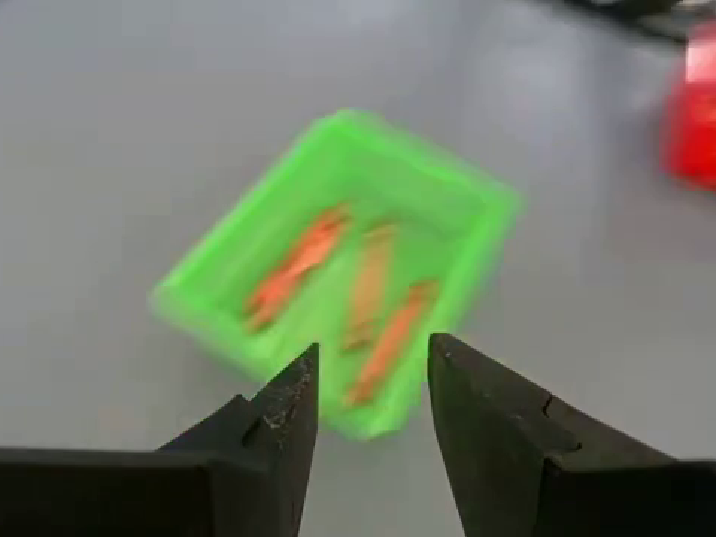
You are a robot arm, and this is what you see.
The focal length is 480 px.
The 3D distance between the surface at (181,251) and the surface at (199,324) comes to 8.8 cm.
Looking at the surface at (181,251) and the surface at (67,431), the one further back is the surface at (181,251).
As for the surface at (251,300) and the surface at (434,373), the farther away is the surface at (251,300).
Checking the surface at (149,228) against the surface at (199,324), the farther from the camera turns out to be the surface at (149,228).
